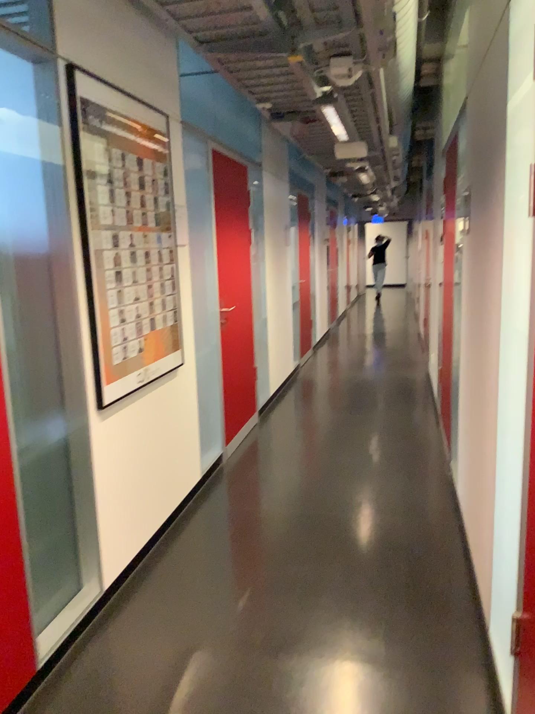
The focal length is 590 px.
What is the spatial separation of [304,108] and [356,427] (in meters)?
2.43

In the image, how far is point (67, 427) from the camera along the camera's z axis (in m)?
2.30

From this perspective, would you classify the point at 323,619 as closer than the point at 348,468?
Yes

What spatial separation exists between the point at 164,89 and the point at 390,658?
8.91 feet

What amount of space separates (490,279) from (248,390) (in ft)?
9.75

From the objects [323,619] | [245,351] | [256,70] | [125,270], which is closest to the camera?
[323,619]

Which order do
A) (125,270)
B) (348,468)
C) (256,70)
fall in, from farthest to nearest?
(348,468), (256,70), (125,270)

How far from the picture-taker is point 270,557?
2.79 meters

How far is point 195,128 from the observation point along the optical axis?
139 inches

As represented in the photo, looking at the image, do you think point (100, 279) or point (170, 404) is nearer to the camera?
point (100, 279)

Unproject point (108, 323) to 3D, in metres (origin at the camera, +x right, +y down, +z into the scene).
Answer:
(-0.64, -0.10, 2.41)

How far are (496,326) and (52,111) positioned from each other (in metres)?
1.76

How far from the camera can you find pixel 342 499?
3422 millimetres

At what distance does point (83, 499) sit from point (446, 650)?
1.47m

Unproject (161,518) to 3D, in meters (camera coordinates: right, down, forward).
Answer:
(-0.54, 0.87, 3.03)

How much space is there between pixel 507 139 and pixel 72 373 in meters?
1.72

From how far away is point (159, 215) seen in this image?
287 centimetres

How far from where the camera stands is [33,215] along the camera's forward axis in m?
2.07

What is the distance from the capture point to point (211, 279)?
384 cm

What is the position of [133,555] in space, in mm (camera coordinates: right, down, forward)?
(-623, 967, 2773)

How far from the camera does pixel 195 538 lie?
3018 millimetres

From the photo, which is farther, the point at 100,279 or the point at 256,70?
the point at 256,70

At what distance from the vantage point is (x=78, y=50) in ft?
7.29
